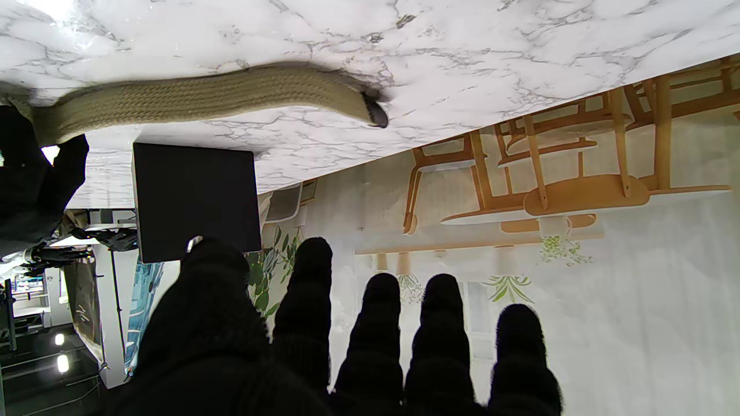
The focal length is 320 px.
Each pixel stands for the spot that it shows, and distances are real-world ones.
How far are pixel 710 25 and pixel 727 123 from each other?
1.104 feet

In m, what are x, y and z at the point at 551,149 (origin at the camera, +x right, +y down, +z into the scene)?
(0.337, -0.128, 0.562)

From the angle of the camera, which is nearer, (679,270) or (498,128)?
(679,270)

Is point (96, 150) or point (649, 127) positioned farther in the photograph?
point (649, 127)

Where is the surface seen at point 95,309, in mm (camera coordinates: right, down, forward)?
(-2314, 763, 2700)

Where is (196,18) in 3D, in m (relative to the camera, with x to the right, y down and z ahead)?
(-0.098, -0.119, 0.184)

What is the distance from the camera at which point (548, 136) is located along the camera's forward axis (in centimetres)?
56.4

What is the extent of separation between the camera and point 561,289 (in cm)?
53.2

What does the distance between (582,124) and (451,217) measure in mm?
274

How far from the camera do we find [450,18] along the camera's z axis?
20.6cm

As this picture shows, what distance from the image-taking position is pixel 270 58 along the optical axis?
0.759 ft

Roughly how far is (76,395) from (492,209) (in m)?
5.114

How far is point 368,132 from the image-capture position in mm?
420

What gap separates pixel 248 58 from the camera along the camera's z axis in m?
0.229

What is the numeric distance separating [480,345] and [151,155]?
0.609 m

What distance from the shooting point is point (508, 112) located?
0.398 metres

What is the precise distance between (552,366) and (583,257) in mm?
191

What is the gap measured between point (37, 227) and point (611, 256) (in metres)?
0.715

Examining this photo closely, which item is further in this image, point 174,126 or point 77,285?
point 77,285

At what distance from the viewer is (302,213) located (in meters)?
0.938

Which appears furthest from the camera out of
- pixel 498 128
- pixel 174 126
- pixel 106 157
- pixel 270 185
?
pixel 270 185

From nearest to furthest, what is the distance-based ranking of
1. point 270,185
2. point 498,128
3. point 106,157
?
point 106,157, point 498,128, point 270,185

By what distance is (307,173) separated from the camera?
637mm
